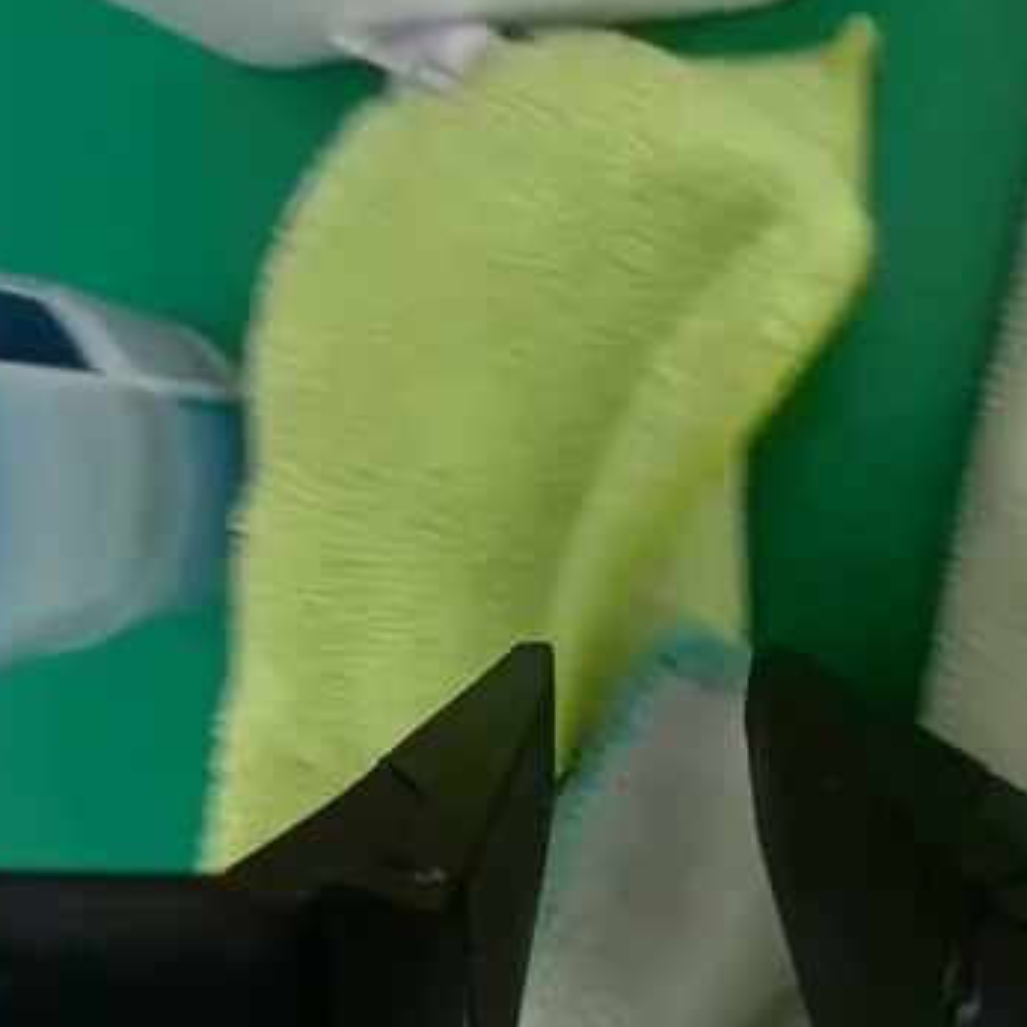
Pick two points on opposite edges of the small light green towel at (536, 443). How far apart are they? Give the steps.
Actual size ≈ 7.5 cm
Endpoints: (251, 417), (745, 463)
Size in pixels = √((745 - 251)² + (463 - 417)²) = 496 px
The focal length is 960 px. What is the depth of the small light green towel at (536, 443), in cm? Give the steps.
Distance = focal length · actual size / size in pixels = 960 · 7.5 / 496 = 14.5 cm
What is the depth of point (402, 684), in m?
0.147
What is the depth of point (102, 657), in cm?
19.1
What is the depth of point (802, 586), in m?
0.155
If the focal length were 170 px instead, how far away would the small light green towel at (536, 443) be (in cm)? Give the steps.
Distance = focal length · actual size / size in pixels = 170 · 7.5 / 496 = 2.6 cm
